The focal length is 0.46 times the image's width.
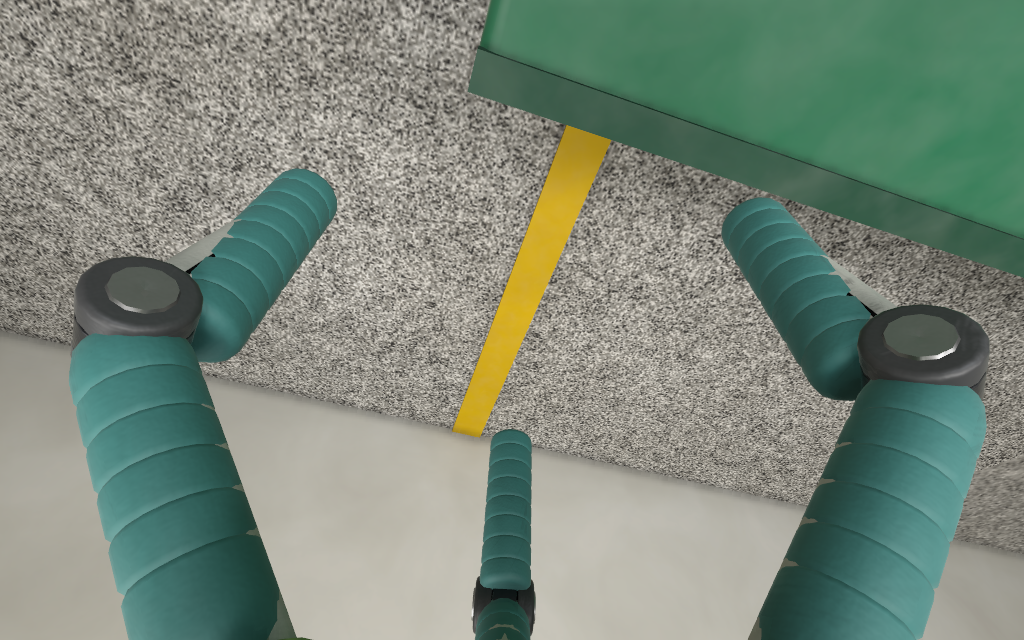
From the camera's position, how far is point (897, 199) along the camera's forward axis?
0.885 ft

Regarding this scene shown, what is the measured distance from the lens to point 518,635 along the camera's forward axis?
11.5 cm

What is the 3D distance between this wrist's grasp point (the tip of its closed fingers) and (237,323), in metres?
0.07

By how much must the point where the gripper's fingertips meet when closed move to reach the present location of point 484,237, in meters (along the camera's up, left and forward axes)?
(0.199, 0.070, 1.067)

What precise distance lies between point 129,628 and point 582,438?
172.2 cm

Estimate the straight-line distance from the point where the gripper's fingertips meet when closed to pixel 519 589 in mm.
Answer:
76

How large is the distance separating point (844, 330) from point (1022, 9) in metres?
0.26

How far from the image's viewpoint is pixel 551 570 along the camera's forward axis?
4.723 feet

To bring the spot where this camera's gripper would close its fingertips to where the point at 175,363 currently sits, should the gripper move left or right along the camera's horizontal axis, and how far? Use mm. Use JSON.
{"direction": "left", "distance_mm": 47}

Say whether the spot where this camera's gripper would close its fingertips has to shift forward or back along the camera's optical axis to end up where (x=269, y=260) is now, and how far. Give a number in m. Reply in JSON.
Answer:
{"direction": "back", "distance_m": 0.046}

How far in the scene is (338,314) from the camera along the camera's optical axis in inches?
54.25

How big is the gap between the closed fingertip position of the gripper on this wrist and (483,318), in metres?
1.24

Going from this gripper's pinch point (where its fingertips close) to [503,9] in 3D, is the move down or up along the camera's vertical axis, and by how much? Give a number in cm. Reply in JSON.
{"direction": "up", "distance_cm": 13.8}

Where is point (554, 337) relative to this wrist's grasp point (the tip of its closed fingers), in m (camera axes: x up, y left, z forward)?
(-0.054, -0.119, 1.272)

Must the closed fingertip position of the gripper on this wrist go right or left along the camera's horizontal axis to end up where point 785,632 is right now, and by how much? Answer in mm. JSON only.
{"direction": "right", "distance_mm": 27}

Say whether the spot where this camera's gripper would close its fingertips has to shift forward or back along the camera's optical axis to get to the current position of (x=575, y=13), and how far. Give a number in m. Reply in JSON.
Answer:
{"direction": "forward", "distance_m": 0.092}

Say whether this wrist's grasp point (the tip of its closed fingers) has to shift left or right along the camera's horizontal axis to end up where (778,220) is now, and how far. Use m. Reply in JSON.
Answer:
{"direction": "right", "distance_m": 0.051}

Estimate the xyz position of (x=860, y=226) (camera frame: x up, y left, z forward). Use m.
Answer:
(0.218, -0.812, 1.138)

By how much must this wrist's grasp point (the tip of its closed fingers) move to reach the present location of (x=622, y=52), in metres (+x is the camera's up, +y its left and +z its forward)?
(0.123, -0.050, 0.101)

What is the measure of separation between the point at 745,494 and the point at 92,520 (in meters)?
2.05
